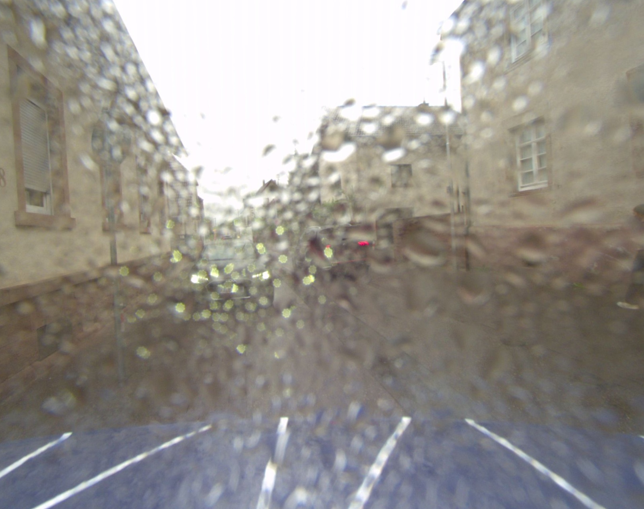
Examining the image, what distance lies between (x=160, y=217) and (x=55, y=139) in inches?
325

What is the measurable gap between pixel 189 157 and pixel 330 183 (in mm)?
13042

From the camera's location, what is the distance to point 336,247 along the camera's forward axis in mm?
10051

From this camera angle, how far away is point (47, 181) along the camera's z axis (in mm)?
4692

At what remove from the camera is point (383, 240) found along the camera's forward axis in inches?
852

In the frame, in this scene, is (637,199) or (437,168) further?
(437,168)

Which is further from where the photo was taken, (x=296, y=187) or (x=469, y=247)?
(x=296, y=187)

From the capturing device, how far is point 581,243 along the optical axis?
7269 millimetres

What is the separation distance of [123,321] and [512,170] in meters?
9.30

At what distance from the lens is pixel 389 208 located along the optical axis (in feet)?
70.0

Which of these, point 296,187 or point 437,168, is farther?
point 296,187

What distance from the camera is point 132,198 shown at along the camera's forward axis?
28.4ft

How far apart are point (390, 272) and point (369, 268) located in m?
2.60

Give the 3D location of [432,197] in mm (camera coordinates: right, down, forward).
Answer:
(6385, -3380, 22031)

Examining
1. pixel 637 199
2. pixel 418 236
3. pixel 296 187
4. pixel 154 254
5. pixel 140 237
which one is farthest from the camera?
pixel 296 187

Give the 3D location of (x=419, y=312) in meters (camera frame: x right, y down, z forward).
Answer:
(1.77, 1.06, 7.04)

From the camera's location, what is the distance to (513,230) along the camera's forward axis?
9071 mm

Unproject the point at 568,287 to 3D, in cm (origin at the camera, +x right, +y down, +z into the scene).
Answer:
(473, 61, 764)

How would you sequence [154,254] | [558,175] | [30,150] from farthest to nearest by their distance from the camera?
1. [154,254]
2. [558,175]
3. [30,150]

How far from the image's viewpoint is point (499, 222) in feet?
31.1

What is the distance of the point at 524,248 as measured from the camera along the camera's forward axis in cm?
863

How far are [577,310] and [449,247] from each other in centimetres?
526

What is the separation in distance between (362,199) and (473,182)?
10774 millimetres
